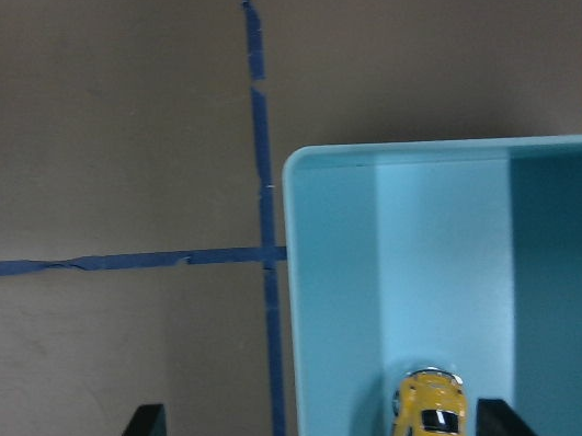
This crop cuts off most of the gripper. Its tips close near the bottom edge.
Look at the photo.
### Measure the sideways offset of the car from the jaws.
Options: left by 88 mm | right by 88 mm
right by 88 mm

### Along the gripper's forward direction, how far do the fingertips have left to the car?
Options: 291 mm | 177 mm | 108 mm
177 mm

